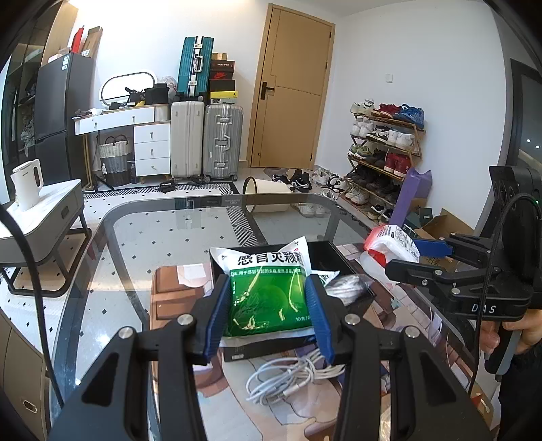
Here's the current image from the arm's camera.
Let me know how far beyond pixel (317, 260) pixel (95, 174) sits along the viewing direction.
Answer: About 1.3 meters
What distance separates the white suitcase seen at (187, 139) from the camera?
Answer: About 1.6 meters
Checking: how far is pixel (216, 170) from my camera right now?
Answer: About 1.8 meters
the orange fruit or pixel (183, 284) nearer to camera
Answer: I can't tell, because I don't see any orange fruit.
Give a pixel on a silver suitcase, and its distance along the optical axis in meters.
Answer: (223, 141), 1.7 meters
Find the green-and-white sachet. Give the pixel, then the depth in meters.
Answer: (267, 299), 0.1 meters
